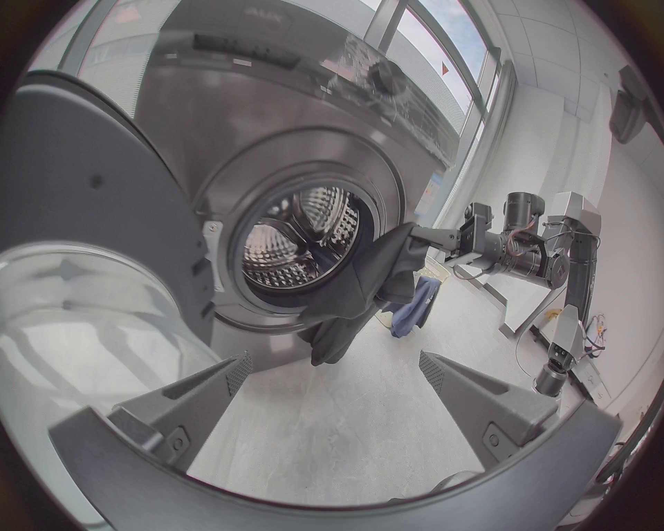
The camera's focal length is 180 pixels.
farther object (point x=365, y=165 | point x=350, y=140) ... Point x=365, y=165
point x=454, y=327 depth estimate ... 1.157 m
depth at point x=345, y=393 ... 0.578 m
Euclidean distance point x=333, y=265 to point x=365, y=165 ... 0.312 m
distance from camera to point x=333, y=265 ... 0.537 m
